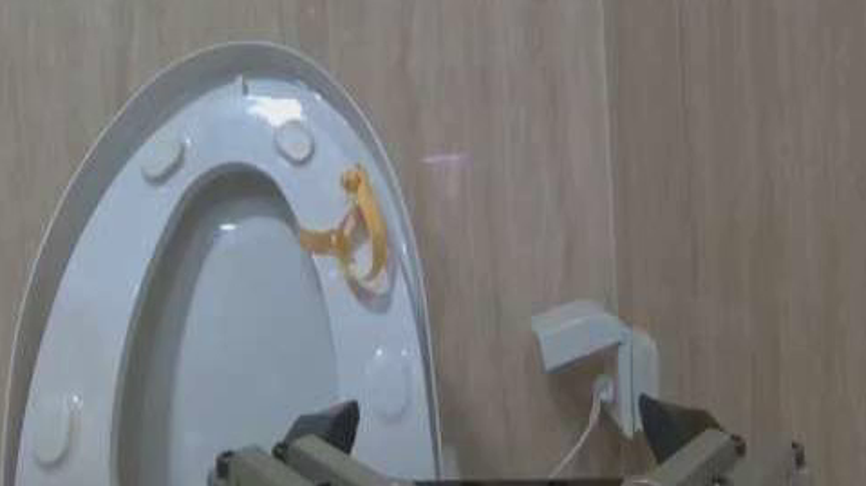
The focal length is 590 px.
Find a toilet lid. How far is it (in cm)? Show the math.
Location: (190, 324)
Edges: (13, 358), (429, 347)
Size in pixels = √((429 - 13)² + (358 - 347)²) = 416 px
Physical size ≈ 36.5 cm
Distance from the camera = focal length · physical size / size in pixels = 590 · 36.5 / 416 = 51.8 cm
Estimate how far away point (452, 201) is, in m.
0.870
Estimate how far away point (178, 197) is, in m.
0.557
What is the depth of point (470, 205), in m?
0.873
